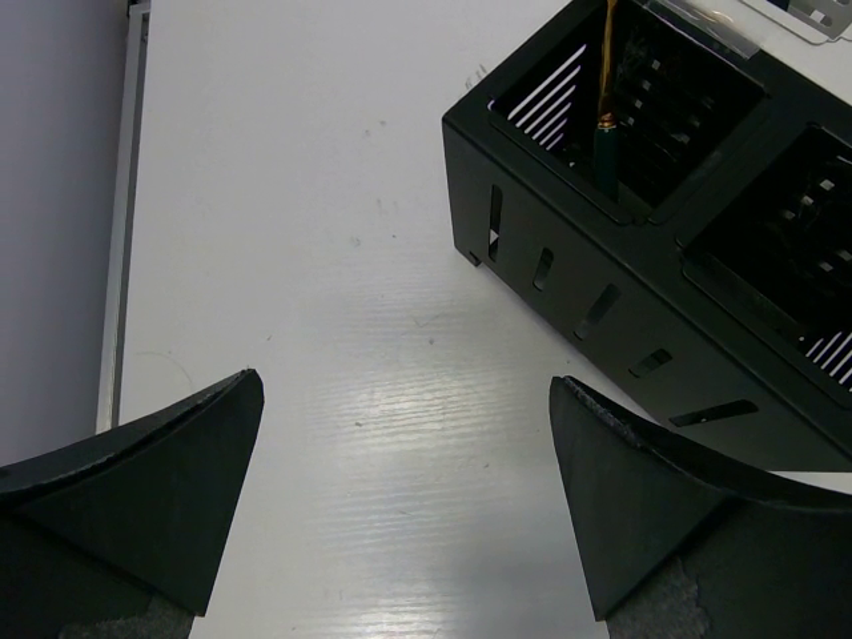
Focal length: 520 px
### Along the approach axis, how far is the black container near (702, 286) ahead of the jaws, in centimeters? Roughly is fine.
~4 cm.

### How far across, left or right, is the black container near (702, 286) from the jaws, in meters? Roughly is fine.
Right 0.10 m.

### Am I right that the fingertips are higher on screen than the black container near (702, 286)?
No.

